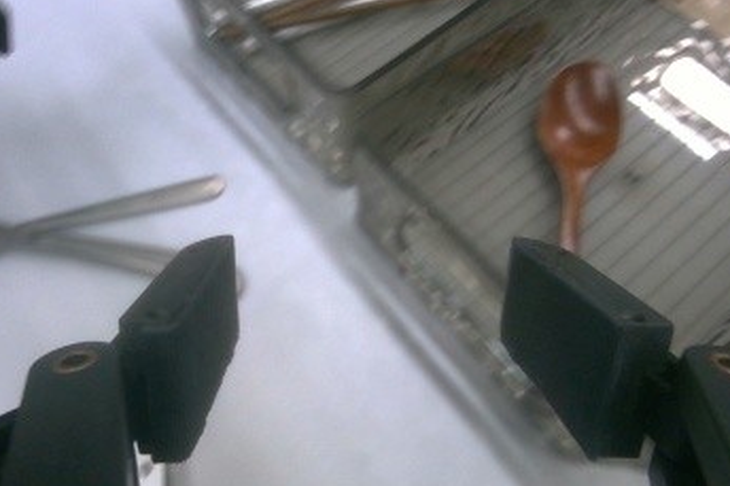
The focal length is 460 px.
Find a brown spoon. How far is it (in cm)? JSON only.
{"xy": [580, 117], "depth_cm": 23.4}
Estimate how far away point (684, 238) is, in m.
0.227
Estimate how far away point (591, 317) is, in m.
0.074
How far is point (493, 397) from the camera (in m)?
0.203
